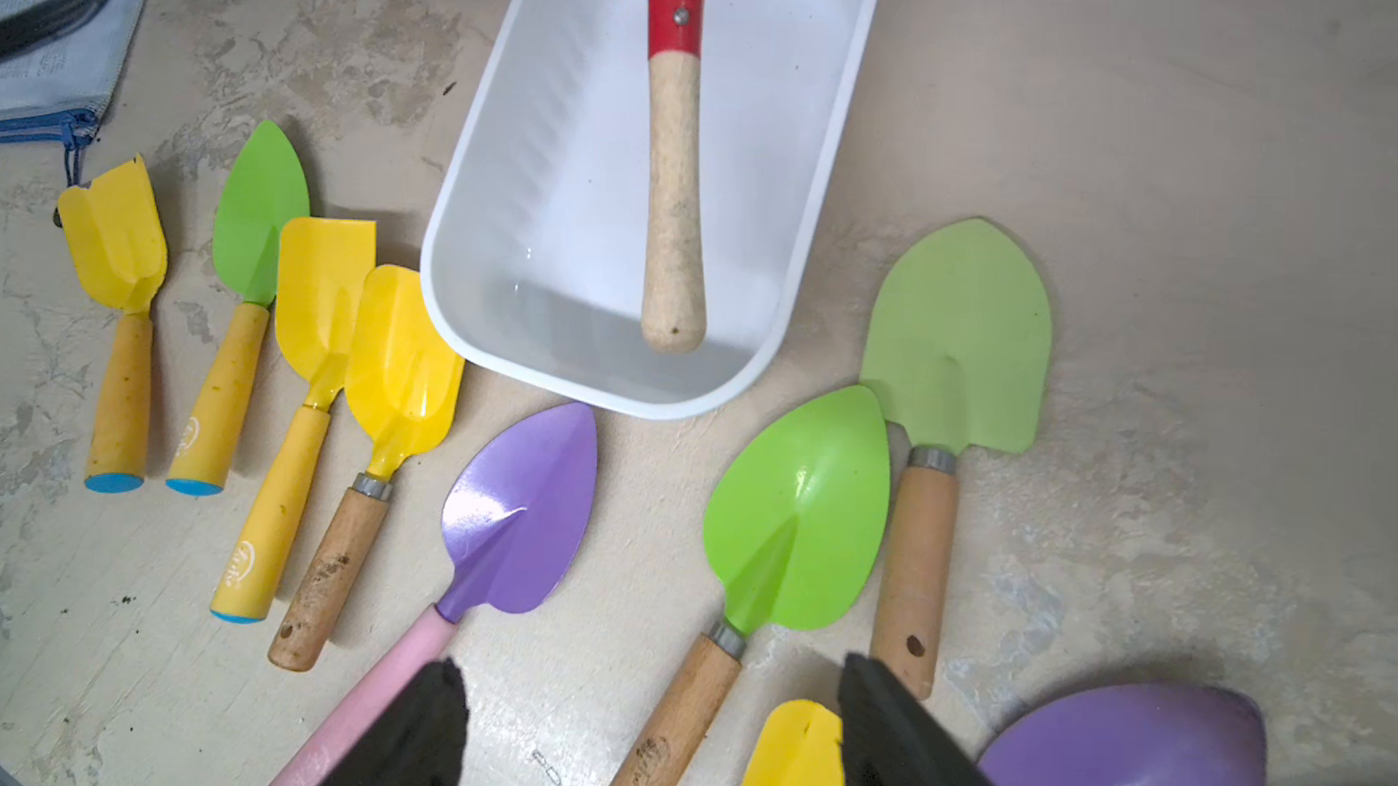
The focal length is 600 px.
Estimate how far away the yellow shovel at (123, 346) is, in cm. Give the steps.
Physical size ≈ 20.2 cm
Opposite edges: (106, 173), (138, 485)
Size in pixels = sqrt((138 - 106)^2 + (485 - 173)^2) = 314 px
Depth = focal length * physical size / size in pixels = 600 * 20.2 / 314 = 38.6 cm
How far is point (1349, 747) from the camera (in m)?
0.216
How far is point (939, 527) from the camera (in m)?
0.239
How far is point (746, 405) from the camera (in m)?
0.293
